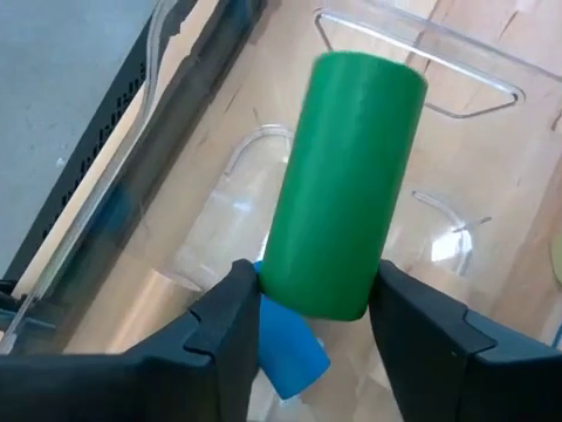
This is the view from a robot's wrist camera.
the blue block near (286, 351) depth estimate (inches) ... 6.8
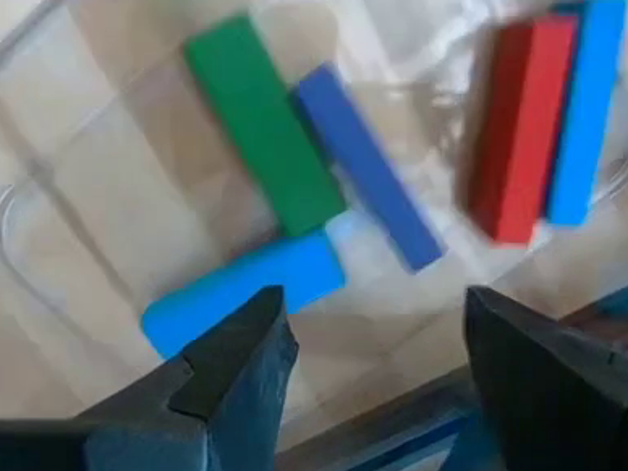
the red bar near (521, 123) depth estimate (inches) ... 6.4
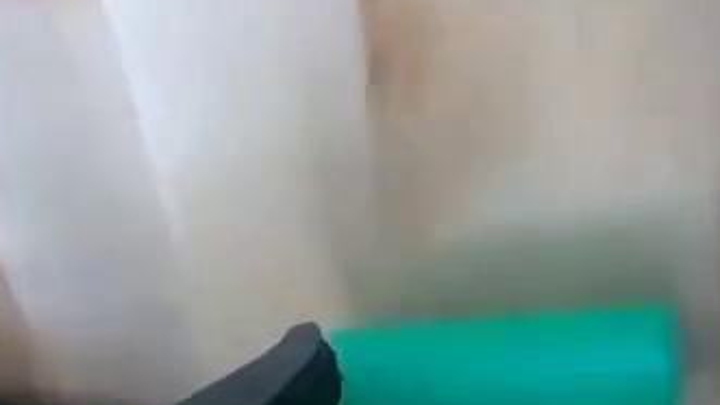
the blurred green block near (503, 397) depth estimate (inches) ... 4.1
